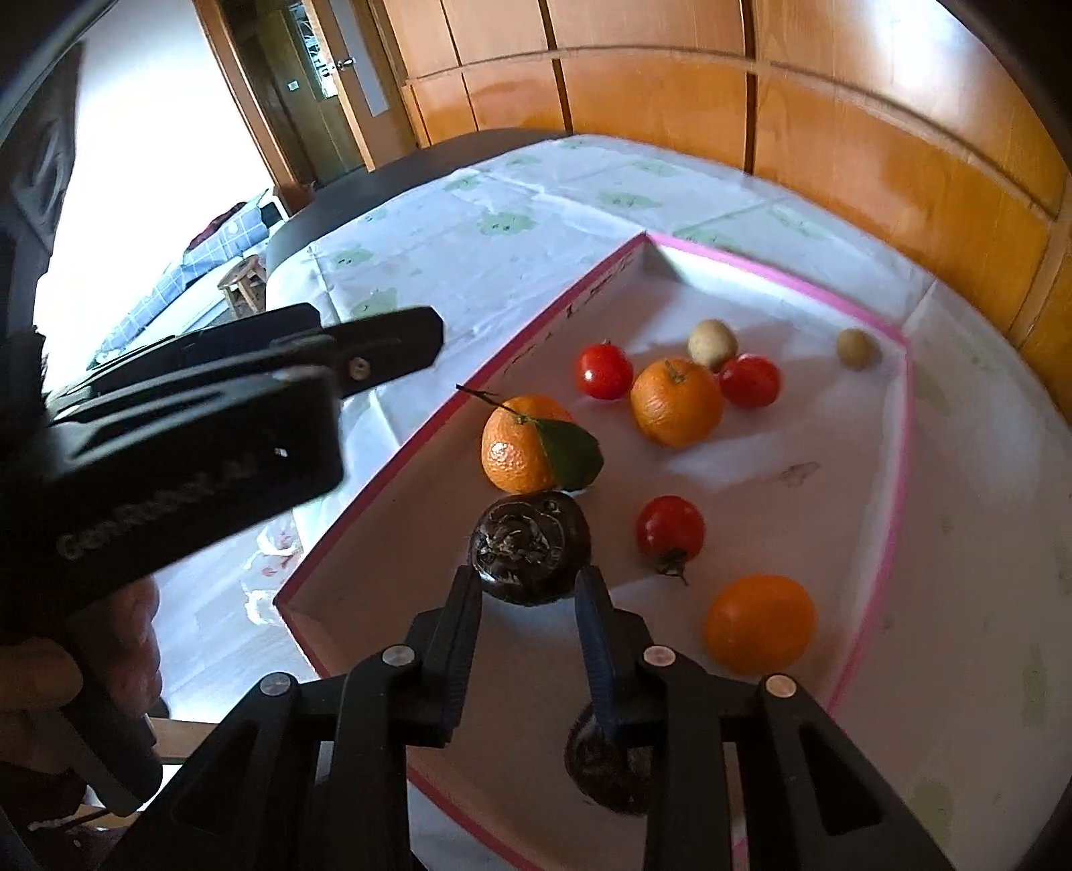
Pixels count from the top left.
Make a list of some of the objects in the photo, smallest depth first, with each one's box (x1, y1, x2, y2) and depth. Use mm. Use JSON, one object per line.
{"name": "red cherry tomato", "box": [635, 495, 706, 580], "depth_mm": 136}
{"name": "white tray", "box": [277, 235, 912, 871], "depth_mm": 154}
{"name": "red cherry tomato", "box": [718, 354, 781, 409], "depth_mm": 166}
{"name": "small beige round fruit", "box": [836, 328, 878, 371], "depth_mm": 170}
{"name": "small beige round fruit", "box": [687, 320, 738, 371], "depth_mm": 180}
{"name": "red cherry tomato", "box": [576, 342, 633, 401], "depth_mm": 182}
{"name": "blue plaid bedding", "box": [87, 198, 269, 369], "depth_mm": 1335}
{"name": "wooden stool", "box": [218, 255, 267, 319], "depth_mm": 1366}

